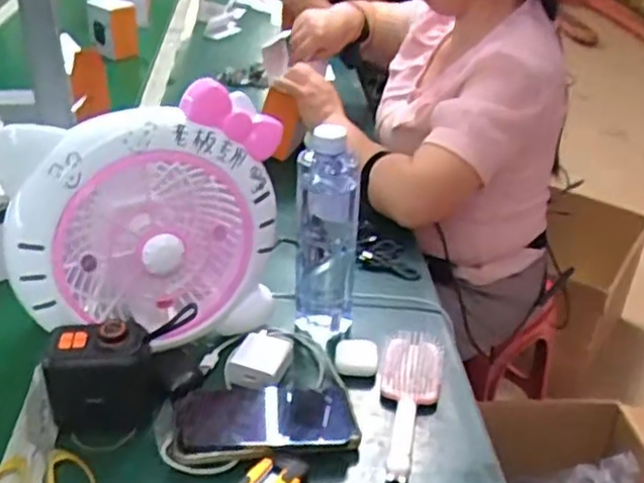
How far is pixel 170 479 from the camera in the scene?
1.967 ft

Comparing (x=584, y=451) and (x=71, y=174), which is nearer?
(x=71, y=174)

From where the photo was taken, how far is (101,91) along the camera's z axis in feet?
3.851

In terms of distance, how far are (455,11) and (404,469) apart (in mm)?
706

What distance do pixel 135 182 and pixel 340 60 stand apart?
0.603 m

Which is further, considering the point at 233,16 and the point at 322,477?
the point at 233,16

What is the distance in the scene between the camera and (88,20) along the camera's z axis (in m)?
1.511

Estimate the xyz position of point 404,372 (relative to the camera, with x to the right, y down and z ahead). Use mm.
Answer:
(82, 130, 713)

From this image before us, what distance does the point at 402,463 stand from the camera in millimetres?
621

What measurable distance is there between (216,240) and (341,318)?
16.8 cm

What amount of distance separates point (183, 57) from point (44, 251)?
100.0cm

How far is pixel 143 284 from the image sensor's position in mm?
748

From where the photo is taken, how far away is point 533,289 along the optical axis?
1214 millimetres

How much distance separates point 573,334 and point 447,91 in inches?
32.16

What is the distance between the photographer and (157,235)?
2.182ft

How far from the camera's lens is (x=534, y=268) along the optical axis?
120.4cm

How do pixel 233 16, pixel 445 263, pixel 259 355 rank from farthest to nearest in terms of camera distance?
1. pixel 233 16
2. pixel 445 263
3. pixel 259 355

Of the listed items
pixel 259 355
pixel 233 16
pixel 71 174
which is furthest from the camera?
pixel 233 16

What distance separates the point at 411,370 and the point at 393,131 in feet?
1.648

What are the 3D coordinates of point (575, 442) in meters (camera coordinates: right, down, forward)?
(0.437, 0.345, 1.236)

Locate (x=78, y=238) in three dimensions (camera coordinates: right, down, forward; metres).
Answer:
(-0.257, -0.003, 0.756)

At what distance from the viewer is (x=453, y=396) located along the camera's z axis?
705 mm
